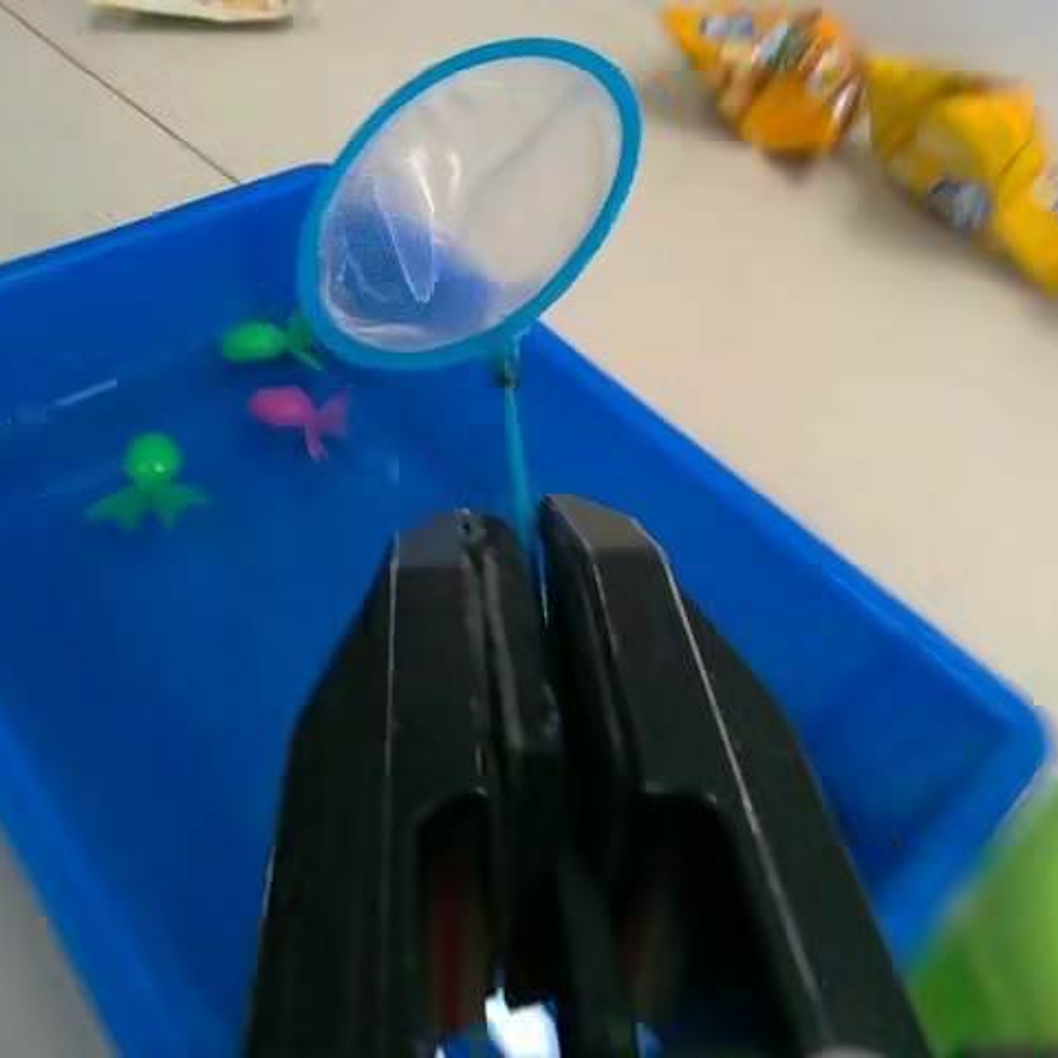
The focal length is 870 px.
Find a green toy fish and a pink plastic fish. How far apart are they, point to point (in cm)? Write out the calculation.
Green toy fish: pixel (252, 342), depth ≈ 31.1 cm
Pink plastic fish: pixel (281, 406), depth ≈ 30.0 cm
Difference across the image ≈ 2.8 cm
Depth difference = 31.1 − 30.0 = 1.1 cm
Total distance = √(difference across the image² + depth difference²) = √(2.8² + 1.1²) = 3.0 cm
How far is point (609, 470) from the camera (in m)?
0.255
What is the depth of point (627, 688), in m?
0.062
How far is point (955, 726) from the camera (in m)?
0.206
